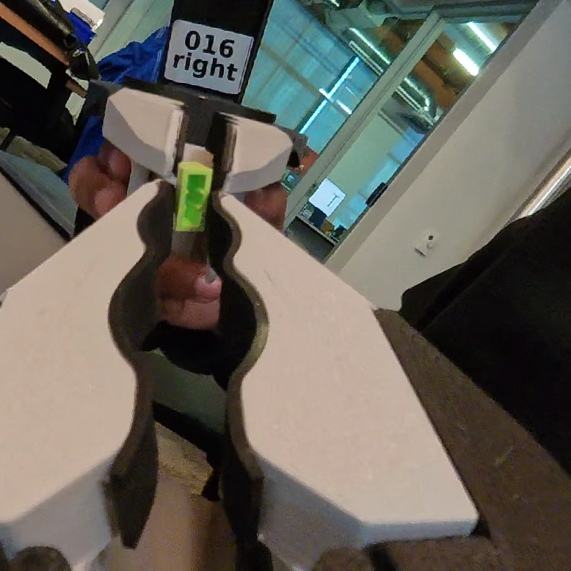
Is the point at (x=482, y=536) out past 1 in from the camera? Answer: Yep.
The point at (x=165, y=128) or the point at (x=222, y=34): which one is nearer the camera? Answer: The point at (x=165, y=128).
distance the point at (x=222, y=34) and the point at (x=482, y=536)
(Unit: inches) A rough figure will do. Answer: 10 in.
Tell me how far into the scene the point at (x=444, y=158) sits, measured from the camera. (Unit: inches) A rough figure will do. Answer: 128 in.
Estimate the distance between the camera and the point at (x=561, y=74). (Unit: inches) A rough figure will do. Answer: 128 in.
How far from the camera would you say the point at (x=294, y=231) is, in inches? A rough figure will do. Answer: 185 in.
How far off is the point at (x=472, y=433) from whoever took this picture, in inches? A rough figure will do. Answer: 3 in.
